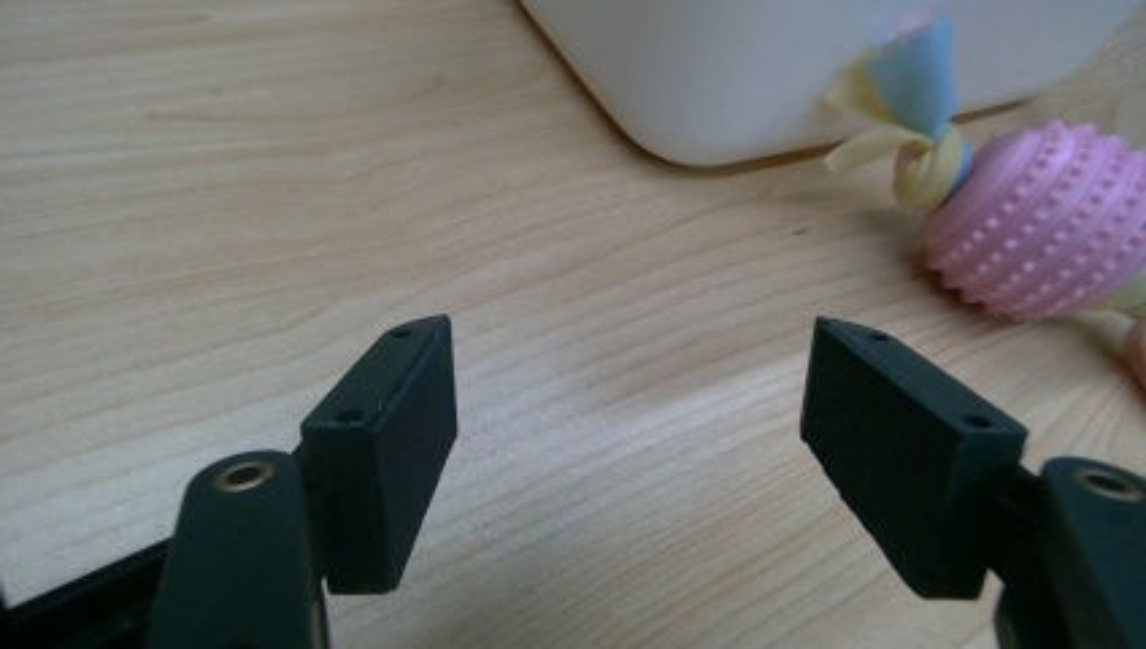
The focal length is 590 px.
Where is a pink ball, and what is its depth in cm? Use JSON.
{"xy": [1036, 233], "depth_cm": 15.9}
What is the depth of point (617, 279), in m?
0.181
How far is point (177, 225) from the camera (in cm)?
16.7
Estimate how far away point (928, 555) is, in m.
0.072
